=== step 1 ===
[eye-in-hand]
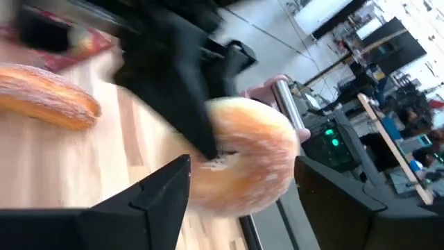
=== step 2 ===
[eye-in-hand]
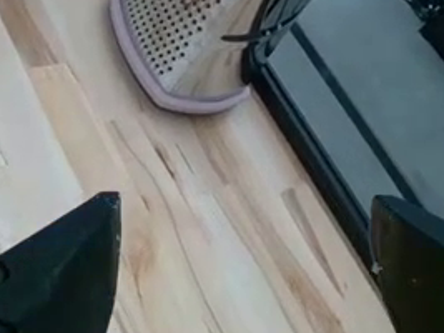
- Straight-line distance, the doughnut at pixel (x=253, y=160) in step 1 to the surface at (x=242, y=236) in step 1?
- The 3D distance between the doughnut at pixel (x=253, y=160) in step 1 and the surface at (x=242, y=236) in step 1 comes to 1.3 feet.
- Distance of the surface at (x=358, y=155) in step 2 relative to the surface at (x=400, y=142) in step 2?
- The estimated distance from the surface at (x=358, y=155) in step 2 to the surface at (x=400, y=142) in step 2 is 1.0 feet.
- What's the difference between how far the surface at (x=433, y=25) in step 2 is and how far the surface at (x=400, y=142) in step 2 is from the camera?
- How much farther the surface at (x=433, y=25) in step 2 is than the surface at (x=400, y=142) in step 2 from the camera: 1.9 feet.
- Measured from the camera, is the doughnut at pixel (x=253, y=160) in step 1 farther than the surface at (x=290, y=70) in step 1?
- nope
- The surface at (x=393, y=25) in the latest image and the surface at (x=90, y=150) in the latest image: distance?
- The distance from the surface at (x=393, y=25) in the latest image to the surface at (x=90, y=150) in the latest image is 8.7 feet.
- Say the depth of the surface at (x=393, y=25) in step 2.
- The camera sees the surface at (x=393, y=25) in step 2 at a depth of 9.1 feet.
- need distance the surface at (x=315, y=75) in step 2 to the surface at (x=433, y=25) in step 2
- The real-world distance between the surface at (x=315, y=75) in step 2 and the surface at (x=433, y=25) in step 2 is approximately 3.4 feet.
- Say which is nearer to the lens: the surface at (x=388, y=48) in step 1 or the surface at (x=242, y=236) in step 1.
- Comparing the surface at (x=388, y=48) in step 1 and the surface at (x=242, y=236) in step 1, the smaller distance from the camera belongs to the surface at (x=242, y=236) in step 1.
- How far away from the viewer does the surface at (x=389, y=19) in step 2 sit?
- The range from the camera to the surface at (x=389, y=19) in step 2 is 9.2 feet.
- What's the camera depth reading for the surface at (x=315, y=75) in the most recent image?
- In camera coordinates, the surface at (x=315, y=75) in the most recent image has a depth of 7.2 feet.
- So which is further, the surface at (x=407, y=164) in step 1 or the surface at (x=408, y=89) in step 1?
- Of the surface at (x=407, y=164) in step 1 and the surface at (x=408, y=89) in step 1, the more distant from the viewpoint is the surface at (x=408, y=89) in step 1.
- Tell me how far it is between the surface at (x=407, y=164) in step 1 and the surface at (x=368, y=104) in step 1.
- Measured point to point, the surface at (x=407, y=164) in step 1 and the surface at (x=368, y=104) in step 1 are 2.5 feet apart.
